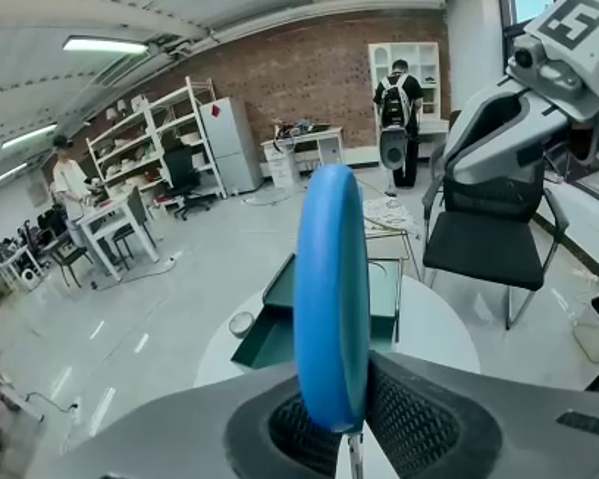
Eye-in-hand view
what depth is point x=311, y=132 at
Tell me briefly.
The distance between the lens and point x=311, y=132 is 3.41 metres.
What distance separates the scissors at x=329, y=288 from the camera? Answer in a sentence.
The distance from the camera to the scissors at x=329, y=288 comes out to 0.06 metres.
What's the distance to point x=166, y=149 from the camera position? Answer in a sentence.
From the viewpoint of this photo, point x=166, y=149 is 3.83 metres away.
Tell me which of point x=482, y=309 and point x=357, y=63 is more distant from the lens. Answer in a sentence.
Of point x=482, y=309 and point x=357, y=63, the more remote from the camera is point x=357, y=63.
